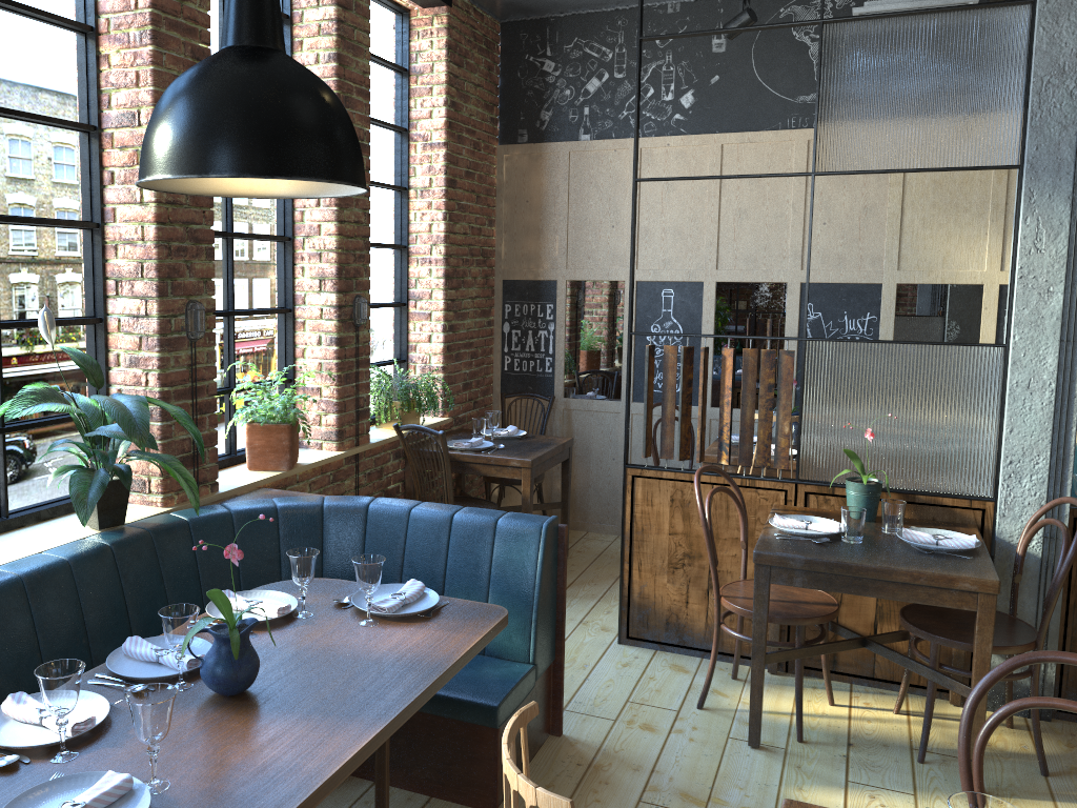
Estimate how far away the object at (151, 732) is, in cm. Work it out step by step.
Opposite edges: (152, 682), (152, 794)
Real span ≈ 22.0 cm
Span in the image = 794 - 682 = 112 px
Focal length ≈ 930 px
Distance = focal length * real span / span in the image = 930 * 22.0 / 112 = 182.7 cm
